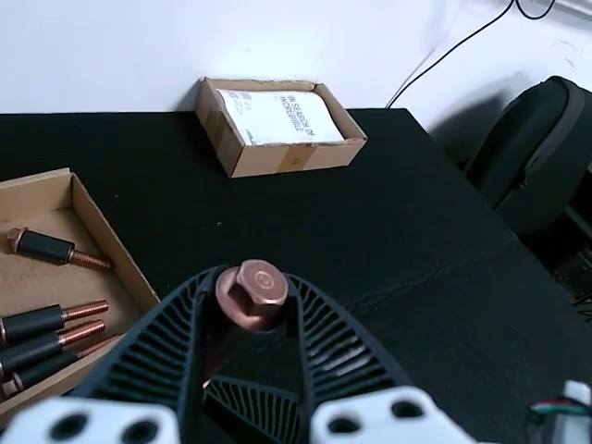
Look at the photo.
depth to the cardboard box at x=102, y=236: 38.4 centimeters
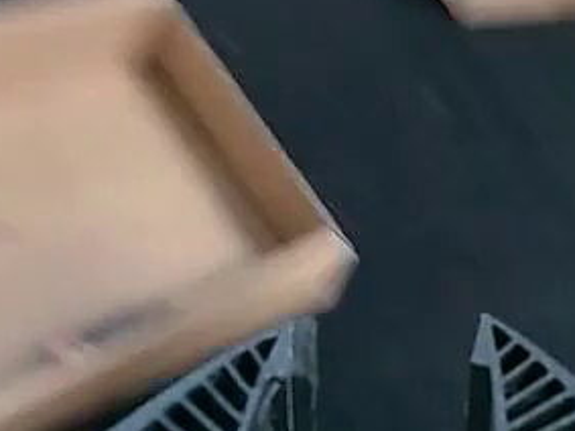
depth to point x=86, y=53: 37.8 centimeters
